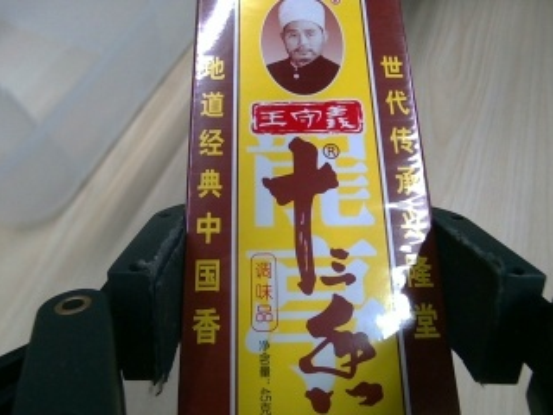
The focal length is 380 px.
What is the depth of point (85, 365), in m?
0.048
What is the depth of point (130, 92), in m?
0.184
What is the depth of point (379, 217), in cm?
8.1
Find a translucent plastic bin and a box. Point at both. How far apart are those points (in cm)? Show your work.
Translucent plastic bin: at (35, 73), depth ≈ 21.1 cm
Box: at (315, 332), depth ≈ 7.4 cm
Offset in the image plane ≈ 17.5 cm
Depth offset = 21.1 - 7.4 = 13.7 cm
Straight-line distance = sqrt(offset in the image plane^2 + depth offset^2) = sqrt(17.5^2 + 13.7^2) = 22.2 cm
